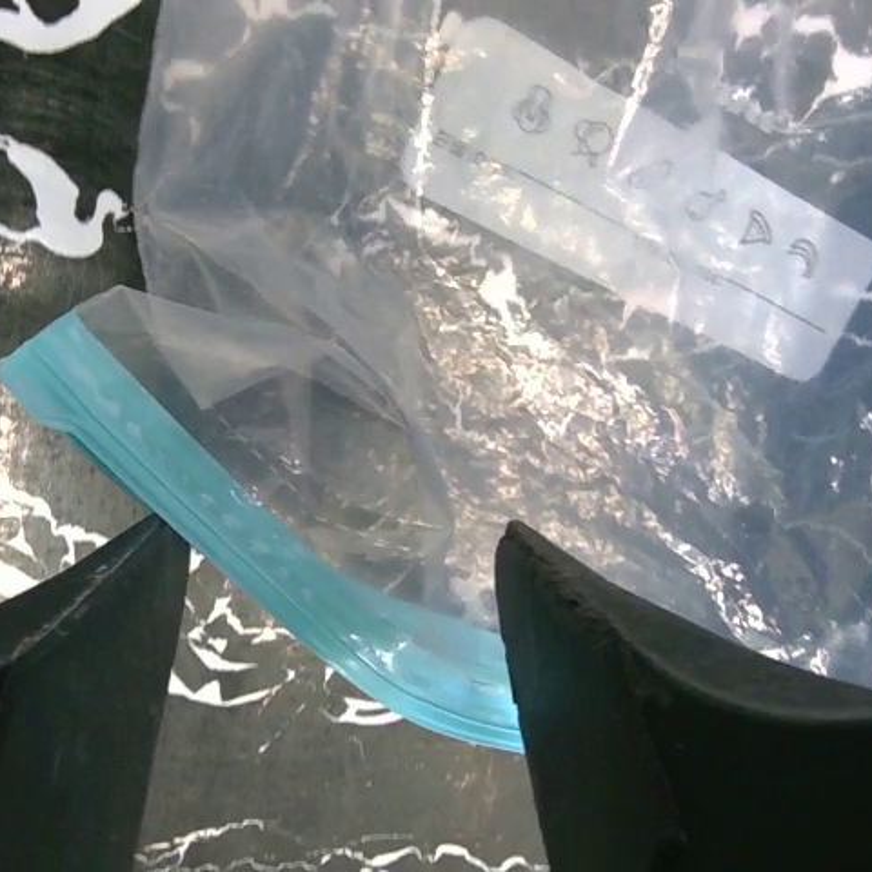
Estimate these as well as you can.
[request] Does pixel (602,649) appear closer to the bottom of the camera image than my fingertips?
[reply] Yes.
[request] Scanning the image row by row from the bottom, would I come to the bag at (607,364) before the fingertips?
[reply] No.
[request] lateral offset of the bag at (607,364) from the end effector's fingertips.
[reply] Right 67 mm.
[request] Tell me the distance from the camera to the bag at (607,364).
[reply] 197 mm.
